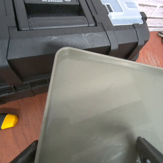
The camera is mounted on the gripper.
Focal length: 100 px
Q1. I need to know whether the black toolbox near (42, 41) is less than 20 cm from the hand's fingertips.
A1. Yes.

